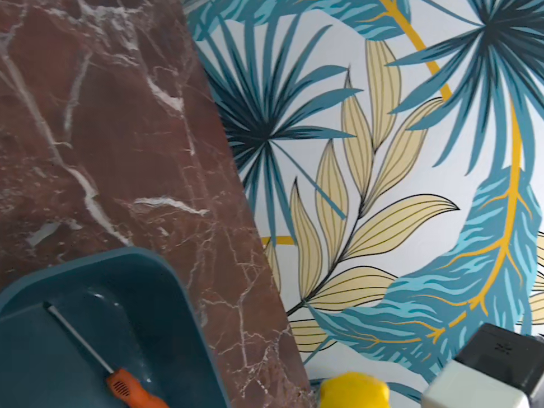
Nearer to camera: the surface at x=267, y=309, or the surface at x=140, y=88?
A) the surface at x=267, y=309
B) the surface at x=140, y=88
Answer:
B)
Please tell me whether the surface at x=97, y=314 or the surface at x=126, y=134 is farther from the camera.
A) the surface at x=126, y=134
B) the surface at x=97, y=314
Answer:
A)
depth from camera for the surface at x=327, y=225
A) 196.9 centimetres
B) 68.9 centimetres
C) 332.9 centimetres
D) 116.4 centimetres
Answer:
B)
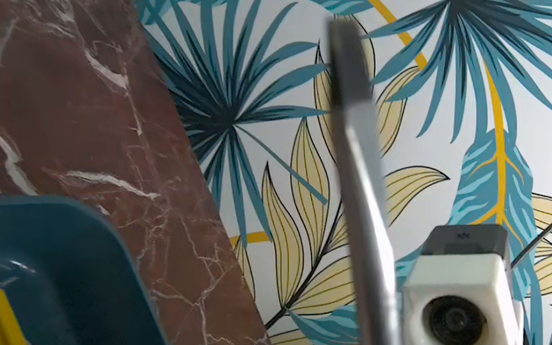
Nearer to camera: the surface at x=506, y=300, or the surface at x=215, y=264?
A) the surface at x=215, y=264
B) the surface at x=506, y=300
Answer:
B)
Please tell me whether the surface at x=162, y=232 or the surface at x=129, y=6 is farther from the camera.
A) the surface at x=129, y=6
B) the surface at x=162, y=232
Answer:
A)
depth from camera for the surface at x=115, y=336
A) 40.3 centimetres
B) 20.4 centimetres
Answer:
A)
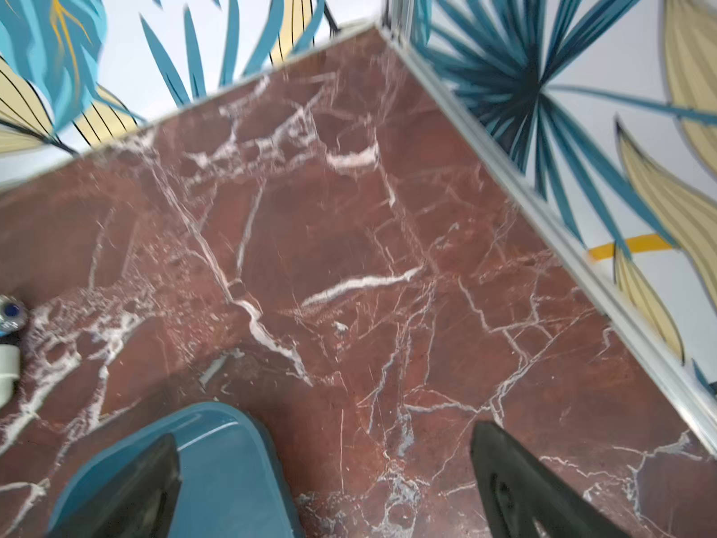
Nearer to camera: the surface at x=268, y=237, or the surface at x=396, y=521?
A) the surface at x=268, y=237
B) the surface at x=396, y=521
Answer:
B)
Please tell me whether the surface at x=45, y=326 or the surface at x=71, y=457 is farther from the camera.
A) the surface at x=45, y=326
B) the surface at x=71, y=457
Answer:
A)
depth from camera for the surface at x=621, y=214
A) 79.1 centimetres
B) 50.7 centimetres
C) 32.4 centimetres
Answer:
C)
